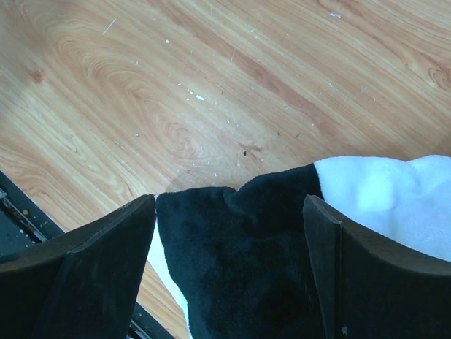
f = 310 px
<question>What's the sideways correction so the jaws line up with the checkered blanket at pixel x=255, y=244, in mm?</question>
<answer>16mm right</answer>
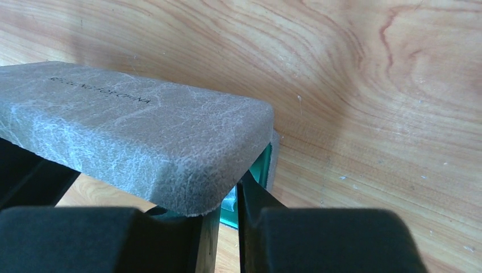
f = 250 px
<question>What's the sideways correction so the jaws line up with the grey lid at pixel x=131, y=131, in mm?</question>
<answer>30mm left</answer>
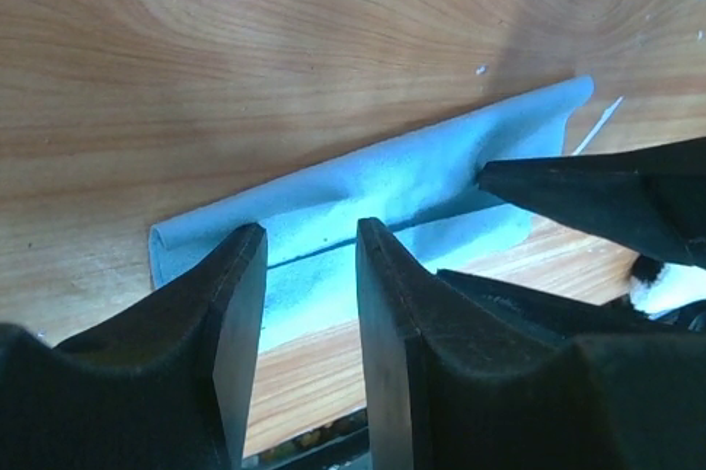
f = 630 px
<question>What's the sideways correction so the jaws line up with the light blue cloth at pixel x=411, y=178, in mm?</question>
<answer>27mm right</answer>
